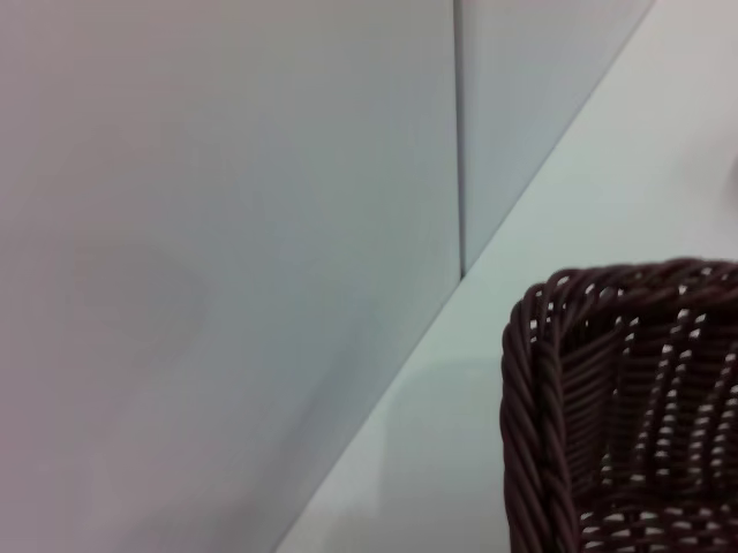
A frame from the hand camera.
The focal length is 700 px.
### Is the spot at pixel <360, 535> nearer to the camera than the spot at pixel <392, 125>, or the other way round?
The spot at pixel <392, 125> is in front.

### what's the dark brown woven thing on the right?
a wicker-style basket

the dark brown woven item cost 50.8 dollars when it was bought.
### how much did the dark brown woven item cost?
50.8 dollars

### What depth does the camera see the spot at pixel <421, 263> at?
I'd estimate 31.3 cm.

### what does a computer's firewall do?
filters network traffic

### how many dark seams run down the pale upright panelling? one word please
one

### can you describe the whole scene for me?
a dark brown woven basket sits at the lower right, partly out of frame, on a plain white surface. behind it and to the left is pale grey-white panelling that meets the surface along a slanted edge. there are soft shadows, and little else is in view.

